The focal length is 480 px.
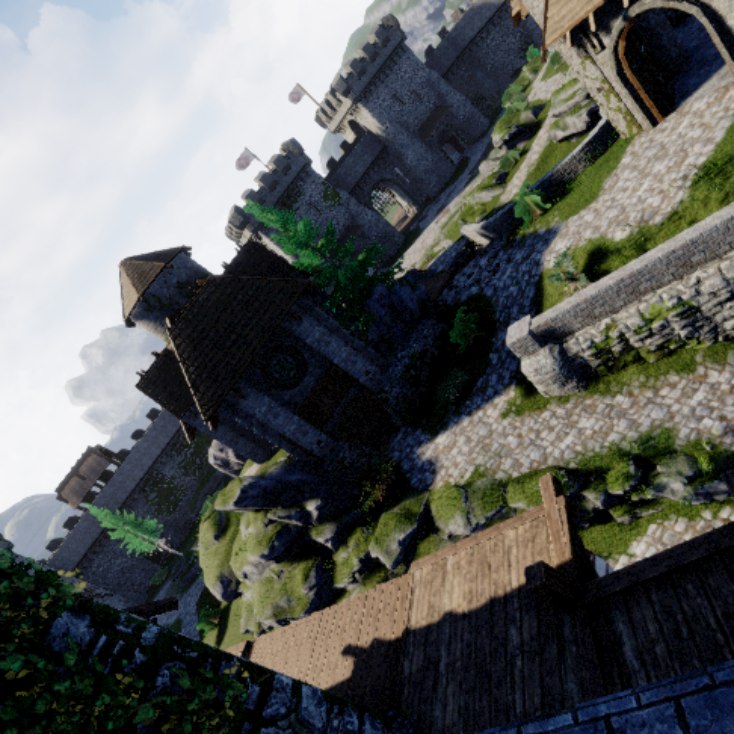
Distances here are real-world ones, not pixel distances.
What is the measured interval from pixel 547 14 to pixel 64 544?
63810 mm

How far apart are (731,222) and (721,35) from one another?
6.30m

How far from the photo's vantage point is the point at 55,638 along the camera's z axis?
6.18 m

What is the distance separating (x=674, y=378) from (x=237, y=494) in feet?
56.5

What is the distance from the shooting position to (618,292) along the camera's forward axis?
46.0ft

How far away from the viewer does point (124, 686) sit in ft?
20.6

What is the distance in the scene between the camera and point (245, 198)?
181 feet

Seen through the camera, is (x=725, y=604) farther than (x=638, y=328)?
No

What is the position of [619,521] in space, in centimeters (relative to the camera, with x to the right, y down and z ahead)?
(752, 460, 1351)

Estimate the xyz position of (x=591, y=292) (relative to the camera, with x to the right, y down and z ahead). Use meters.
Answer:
(6.97, -2.30, 14.46)

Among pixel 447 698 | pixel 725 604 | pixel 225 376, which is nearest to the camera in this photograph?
pixel 725 604

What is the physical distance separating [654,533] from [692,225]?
8.89 meters

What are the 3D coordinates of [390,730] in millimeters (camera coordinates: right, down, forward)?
(417, 6239, 8049)

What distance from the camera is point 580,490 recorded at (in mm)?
14099

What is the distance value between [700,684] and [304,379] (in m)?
20.0

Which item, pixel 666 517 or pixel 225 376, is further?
pixel 225 376

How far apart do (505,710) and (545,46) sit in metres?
19.6

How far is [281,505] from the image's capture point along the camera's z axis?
21.4 m

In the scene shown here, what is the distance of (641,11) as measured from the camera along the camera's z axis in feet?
47.3

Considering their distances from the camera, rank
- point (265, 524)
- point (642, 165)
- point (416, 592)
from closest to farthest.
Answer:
1. point (416, 592)
2. point (642, 165)
3. point (265, 524)

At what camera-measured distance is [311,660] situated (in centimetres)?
1199

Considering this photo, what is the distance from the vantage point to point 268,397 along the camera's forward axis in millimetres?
20943

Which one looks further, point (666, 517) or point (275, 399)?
point (275, 399)
